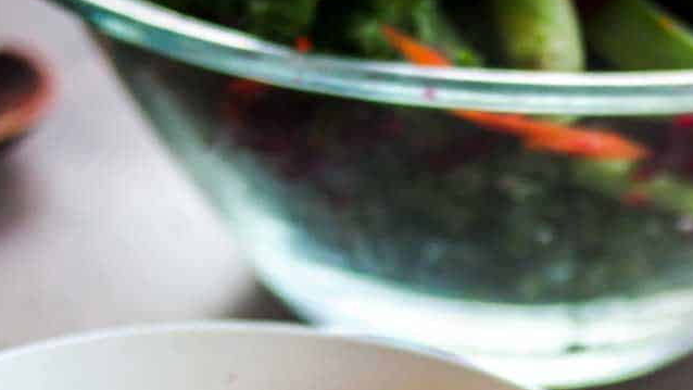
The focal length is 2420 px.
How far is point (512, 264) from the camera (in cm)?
49.8
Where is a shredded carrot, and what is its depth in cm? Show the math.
Position in the image: (529, 126)
Endpoints: (385, 36), (635, 161)
Size in the image = sqrt((635 - 385)^2 + (161 - 36)^2) = 280 px
Real size: about 5.5 cm
Distance = focal length * real size / size in the image = 2420 * 5.5 / 280 = 47.5 cm
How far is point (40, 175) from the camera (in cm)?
62.4
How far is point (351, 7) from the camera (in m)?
0.484
